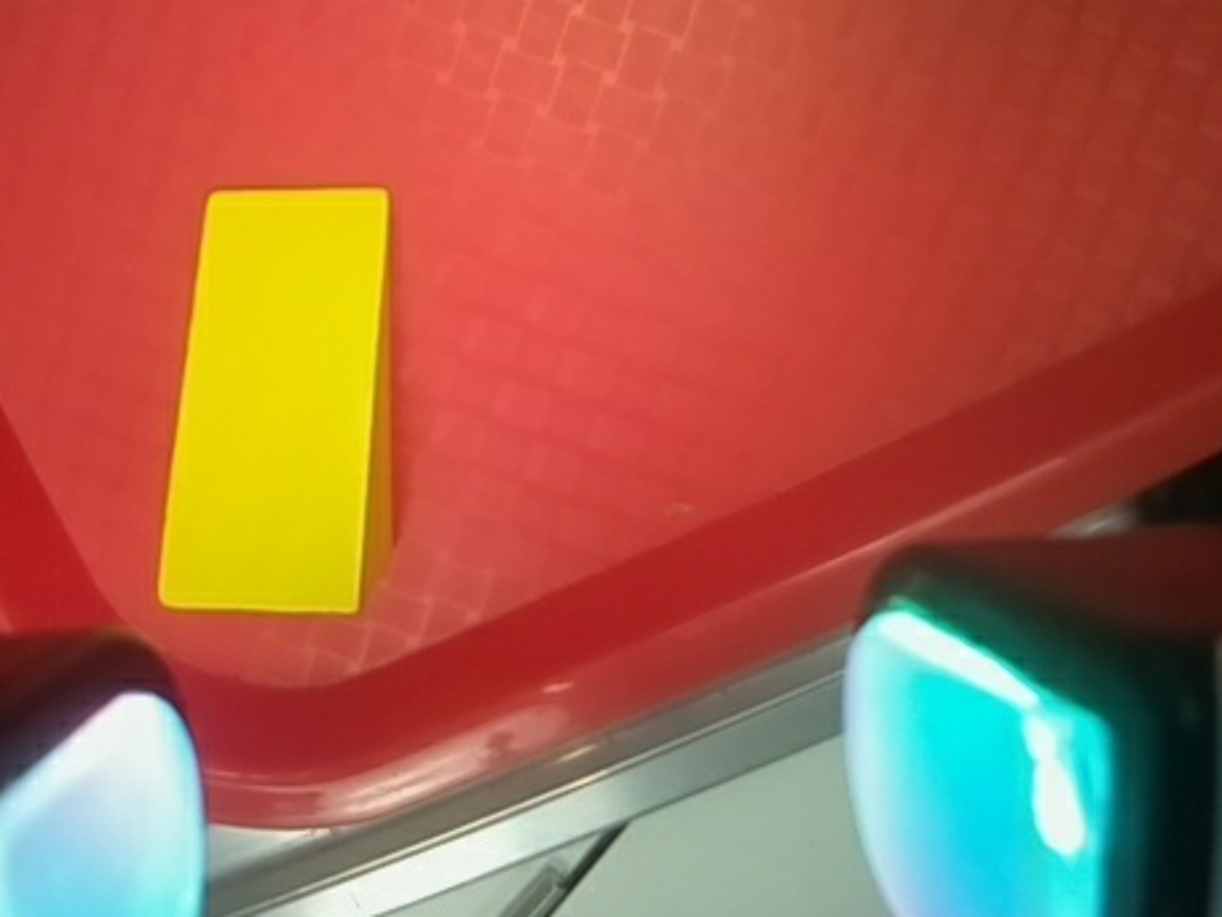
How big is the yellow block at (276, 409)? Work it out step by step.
Actual size ≈ 7.0 cm
Opposite edges: (273, 611), (281, 193)
Size in the image = √((281 − 273)² + (611 − 193)²) = 418 px
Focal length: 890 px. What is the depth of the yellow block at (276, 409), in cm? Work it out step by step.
Depth = focal length × actual size ÷ size in the image = 890 × 7.0 ÷ 418 = 14.9 cm
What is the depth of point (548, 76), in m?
0.15
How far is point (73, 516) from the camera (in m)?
0.16
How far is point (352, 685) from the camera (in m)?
0.16
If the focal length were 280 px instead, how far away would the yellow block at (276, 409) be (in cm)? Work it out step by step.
Depth = focal length × actual size ÷ size in the image = 280 × 7.0 ÷ 418 = 4.7 cm
